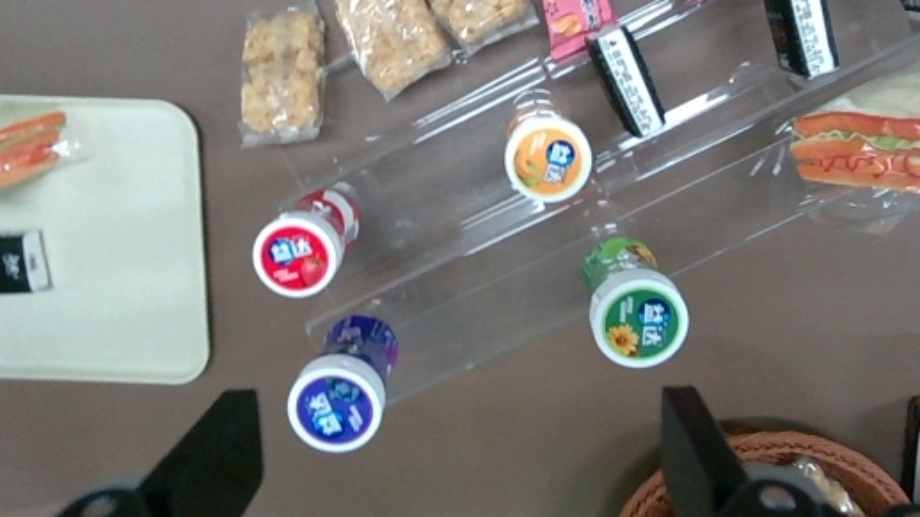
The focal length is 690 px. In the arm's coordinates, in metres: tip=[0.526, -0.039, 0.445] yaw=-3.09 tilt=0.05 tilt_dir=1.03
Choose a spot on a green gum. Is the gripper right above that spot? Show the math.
Green gum: at (640, 315)
Spot straight below the gripper: (510, 166)
Gap right in the picture ≈ 0.073 m
Gap up in the picture ≈ -0.077 m
Picture right, in the arm's axes = (cos(yaw), sin(yaw)) = (cos(-3.09), sin(-3.09)) = (-0.999, -0.052)
Picture up, in the arm's axes = (-sin(yaw), cos(yaw)) = (0.052, -0.999)
Move = gap right × picture right + gap up × picture up = 0.073 × (-0.999, -0.052) + (-0.077) × (0.052, -0.999) = (-0.077, 0.073) m
Goal = tip + move = (0.526, -0.039) + (-0.077, 0.073) = (0.449, 0.034) m
Length of the move = √((-0.077)² + 0.073²) = 0.106 m
Lined up (within 0.02 m)? 0.106 ≥ 0.02, so no
